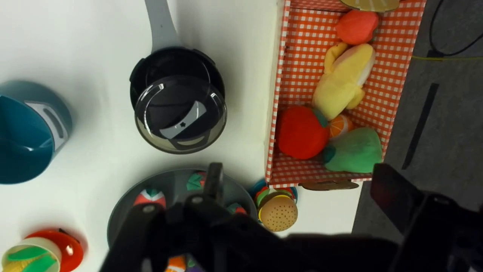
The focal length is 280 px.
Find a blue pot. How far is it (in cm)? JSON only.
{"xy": [25, 122], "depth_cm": 38.2}
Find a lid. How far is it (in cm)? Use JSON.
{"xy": [180, 110], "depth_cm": 33.3}
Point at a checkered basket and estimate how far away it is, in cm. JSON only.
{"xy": [311, 16], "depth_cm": 40.2}
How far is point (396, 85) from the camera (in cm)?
38.4
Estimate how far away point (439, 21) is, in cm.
137.5
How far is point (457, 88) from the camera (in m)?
1.545
